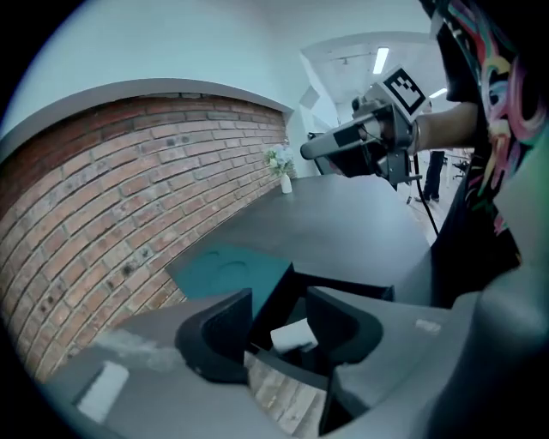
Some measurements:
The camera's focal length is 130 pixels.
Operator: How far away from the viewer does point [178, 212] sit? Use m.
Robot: Roughly 0.464m from the viewpoint.
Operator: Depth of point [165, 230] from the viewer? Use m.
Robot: Looks like 0.421m.
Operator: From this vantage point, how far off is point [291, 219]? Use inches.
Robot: Looks like 19.9in.
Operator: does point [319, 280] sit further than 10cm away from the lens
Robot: yes
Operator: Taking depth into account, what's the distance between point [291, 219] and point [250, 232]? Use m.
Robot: About 0.166m, straight-line.
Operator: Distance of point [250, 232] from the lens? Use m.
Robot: The depth is 0.492m.
